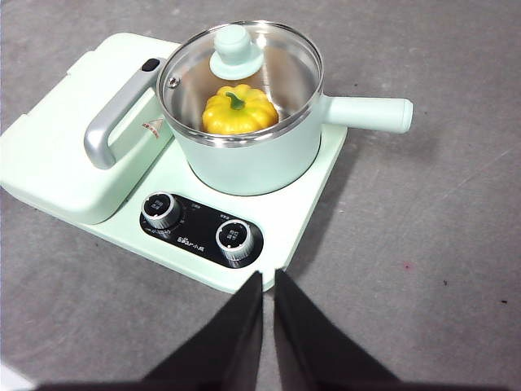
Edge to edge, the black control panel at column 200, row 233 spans 4.9 centimeters.
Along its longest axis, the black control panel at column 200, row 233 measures 12.4 centimeters.
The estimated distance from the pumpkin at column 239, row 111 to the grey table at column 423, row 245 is 23.8 centimeters.
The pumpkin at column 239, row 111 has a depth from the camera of 37.5 centimeters.
